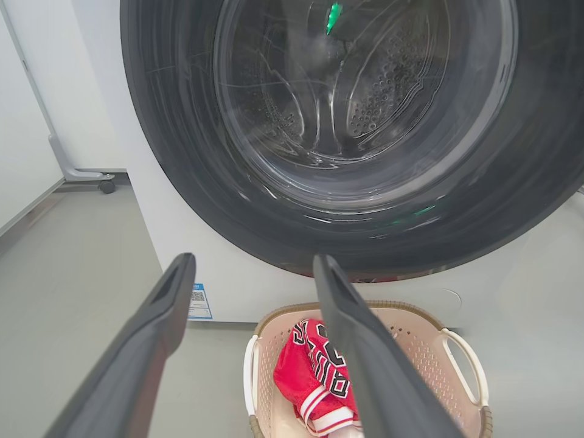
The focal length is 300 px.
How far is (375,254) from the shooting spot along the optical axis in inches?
16.03

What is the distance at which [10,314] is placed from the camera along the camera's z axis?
1.927 feet

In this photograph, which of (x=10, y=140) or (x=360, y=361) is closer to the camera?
(x=360, y=361)

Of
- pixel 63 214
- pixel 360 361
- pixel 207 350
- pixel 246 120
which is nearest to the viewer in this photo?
pixel 360 361

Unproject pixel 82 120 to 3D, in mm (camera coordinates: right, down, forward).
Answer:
(-669, -315, 881)

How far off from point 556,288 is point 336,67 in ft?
2.302

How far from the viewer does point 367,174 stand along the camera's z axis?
0.416 meters

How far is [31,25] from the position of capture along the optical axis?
2.325 feet

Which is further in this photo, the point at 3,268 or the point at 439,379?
the point at 3,268

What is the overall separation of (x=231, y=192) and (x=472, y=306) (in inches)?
17.88

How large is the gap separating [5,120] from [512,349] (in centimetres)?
128.0

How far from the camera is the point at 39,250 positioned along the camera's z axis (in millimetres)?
749

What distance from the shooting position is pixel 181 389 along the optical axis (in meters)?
0.497

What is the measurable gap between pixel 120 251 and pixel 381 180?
687 millimetres

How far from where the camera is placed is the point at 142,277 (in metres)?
0.690

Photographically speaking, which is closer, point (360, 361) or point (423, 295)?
point (360, 361)

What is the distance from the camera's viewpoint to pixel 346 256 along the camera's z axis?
414 millimetres

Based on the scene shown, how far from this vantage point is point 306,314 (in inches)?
18.78

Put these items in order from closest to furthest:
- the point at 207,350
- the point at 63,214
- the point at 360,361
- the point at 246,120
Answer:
1. the point at 360,361
2. the point at 246,120
3. the point at 207,350
4. the point at 63,214

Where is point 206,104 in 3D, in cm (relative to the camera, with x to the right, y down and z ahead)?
(-10.1, -13.7, 34.6)

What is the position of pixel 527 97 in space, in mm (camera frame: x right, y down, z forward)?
(234, -121, 311)

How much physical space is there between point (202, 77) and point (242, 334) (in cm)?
47.0

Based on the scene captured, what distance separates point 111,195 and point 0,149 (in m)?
0.335
